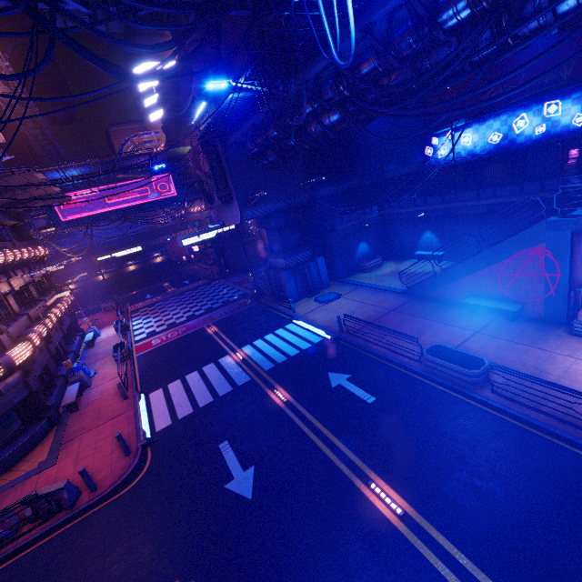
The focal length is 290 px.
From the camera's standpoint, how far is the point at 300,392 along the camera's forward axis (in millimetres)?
13258

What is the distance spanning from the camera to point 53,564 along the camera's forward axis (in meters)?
8.73

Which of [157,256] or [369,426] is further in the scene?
[157,256]

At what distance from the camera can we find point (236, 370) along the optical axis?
16.4 metres

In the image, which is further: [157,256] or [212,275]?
[157,256]

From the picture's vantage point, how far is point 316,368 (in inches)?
578

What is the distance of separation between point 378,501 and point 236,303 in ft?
71.7

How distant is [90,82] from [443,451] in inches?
3951

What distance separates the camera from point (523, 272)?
1327 cm

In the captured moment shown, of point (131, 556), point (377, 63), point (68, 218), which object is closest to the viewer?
point (131, 556)

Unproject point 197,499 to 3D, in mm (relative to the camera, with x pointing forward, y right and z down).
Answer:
(9516, -3048, 6824)

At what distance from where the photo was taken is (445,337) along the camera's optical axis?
14.0m

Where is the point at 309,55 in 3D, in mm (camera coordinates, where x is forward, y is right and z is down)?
(10023, 642, -8097)

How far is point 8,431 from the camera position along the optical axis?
543 inches

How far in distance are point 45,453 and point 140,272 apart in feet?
158

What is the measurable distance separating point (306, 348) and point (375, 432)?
23.0ft

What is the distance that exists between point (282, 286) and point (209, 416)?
12.8 meters

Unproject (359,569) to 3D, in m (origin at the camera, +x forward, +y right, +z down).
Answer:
(6.78, 1.60, 6.49)

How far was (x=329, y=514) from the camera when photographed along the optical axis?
318 inches

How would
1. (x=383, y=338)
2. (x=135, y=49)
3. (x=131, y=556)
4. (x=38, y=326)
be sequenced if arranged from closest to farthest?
(x=135, y=49) → (x=131, y=556) → (x=383, y=338) → (x=38, y=326)

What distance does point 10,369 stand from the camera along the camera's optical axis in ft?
43.4

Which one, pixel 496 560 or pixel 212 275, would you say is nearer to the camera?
pixel 496 560

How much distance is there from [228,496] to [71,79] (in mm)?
97783
